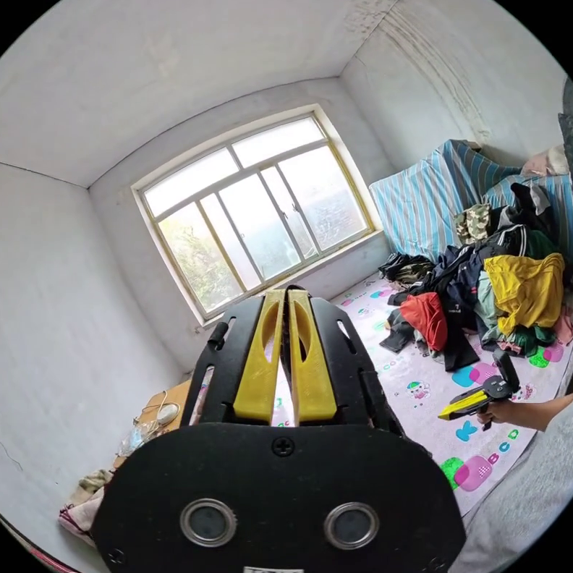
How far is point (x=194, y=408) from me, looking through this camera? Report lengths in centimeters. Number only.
5.9
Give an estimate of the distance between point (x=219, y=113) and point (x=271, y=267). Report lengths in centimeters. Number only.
173.9
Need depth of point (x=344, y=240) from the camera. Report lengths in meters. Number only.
2.161
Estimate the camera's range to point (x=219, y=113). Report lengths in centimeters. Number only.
157.4
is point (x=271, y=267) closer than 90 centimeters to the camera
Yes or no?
no
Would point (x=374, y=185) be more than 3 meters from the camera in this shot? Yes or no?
no
